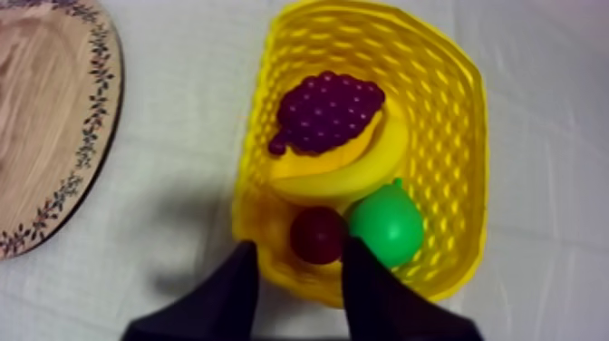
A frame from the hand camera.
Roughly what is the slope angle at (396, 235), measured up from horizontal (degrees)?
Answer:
roughly 11 degrees
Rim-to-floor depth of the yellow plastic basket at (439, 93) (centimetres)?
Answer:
roughly 10.3 centimetres
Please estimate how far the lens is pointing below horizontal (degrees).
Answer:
roughly 74 degrees
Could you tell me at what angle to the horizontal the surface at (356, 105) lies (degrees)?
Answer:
roughly 27 degrees
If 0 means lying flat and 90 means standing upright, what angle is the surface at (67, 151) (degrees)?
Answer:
roughly 9 degrees
